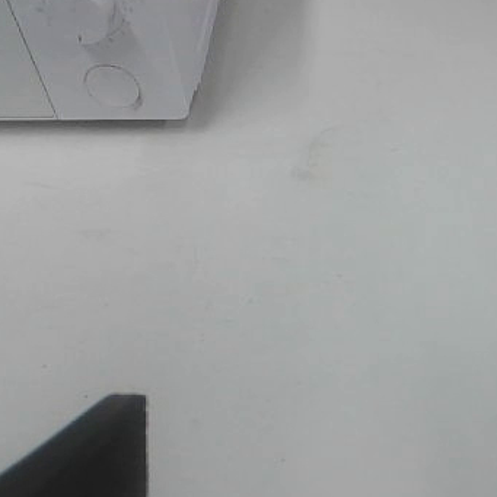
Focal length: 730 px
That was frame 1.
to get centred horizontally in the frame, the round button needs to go right.
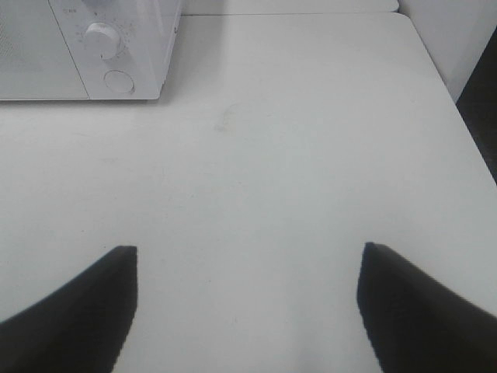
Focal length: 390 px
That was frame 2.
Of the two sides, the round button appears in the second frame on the left.
